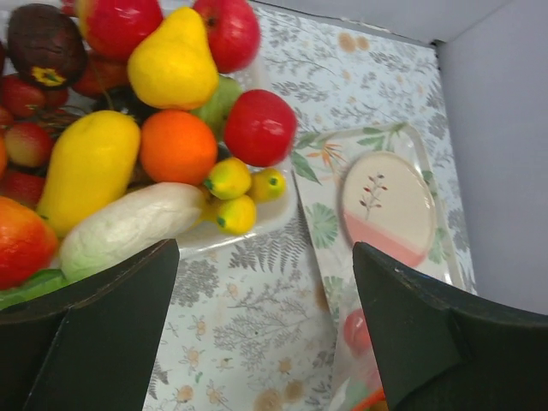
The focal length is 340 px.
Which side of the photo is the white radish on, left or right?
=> left
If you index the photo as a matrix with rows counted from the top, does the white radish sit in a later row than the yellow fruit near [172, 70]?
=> yes
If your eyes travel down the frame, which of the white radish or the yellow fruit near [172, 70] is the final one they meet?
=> the white radish
